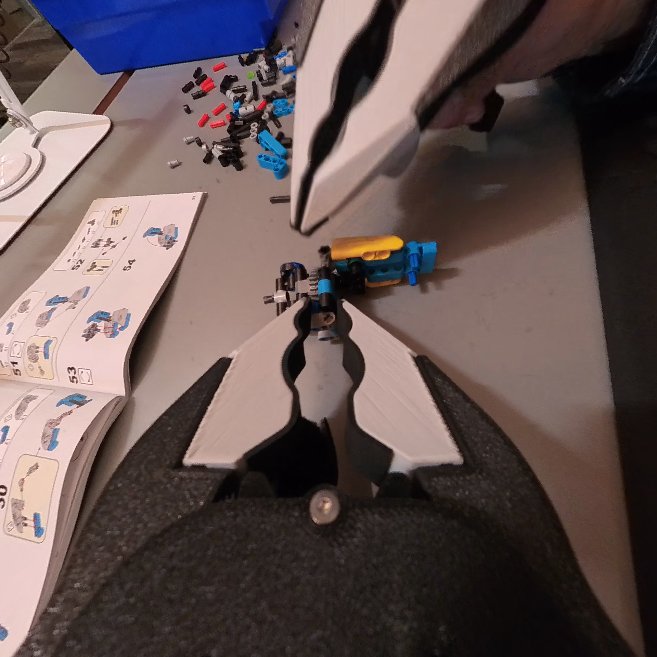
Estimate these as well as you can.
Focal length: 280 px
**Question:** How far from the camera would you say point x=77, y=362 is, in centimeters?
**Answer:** 18.9 cm

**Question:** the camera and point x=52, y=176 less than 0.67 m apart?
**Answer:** Yep

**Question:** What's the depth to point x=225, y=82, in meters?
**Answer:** 0.307 m

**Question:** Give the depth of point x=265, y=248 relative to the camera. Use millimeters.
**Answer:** 214 mm

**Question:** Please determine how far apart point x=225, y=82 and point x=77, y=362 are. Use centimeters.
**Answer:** 32.4 cm

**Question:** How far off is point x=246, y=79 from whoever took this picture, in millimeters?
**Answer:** 313 mm

